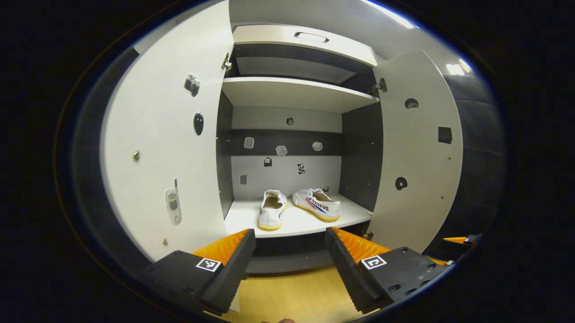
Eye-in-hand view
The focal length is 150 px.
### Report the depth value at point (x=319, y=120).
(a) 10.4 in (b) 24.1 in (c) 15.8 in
(b) 24.1 in

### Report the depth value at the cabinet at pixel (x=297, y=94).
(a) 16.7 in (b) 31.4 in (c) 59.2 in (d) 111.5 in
(a) 16.7 in

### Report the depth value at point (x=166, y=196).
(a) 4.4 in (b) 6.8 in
(a) 4.4 in

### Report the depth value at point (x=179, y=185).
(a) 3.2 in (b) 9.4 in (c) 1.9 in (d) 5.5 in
(d) 5.5 in

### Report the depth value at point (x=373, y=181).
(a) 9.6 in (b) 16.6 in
(b) 16.6 in

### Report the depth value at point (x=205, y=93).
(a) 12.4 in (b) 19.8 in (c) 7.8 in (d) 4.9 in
(c) 7.8 in

